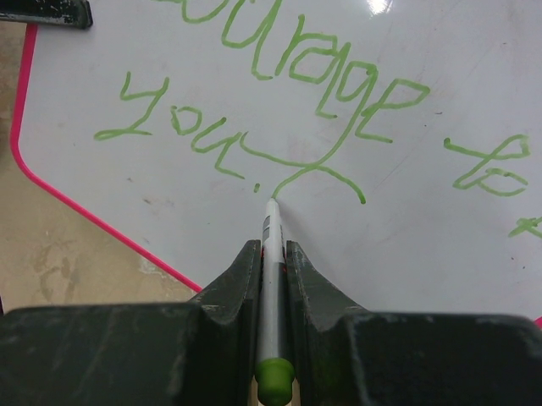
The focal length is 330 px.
Estimate how far from the lens the spot at column 522, row 258 is. About 19cm
Estimate how far from the lens the spot at column 257, row 27 is. About 17cm
Estimate how far from the lens the spot at column 295, row 316 is. About 8cm
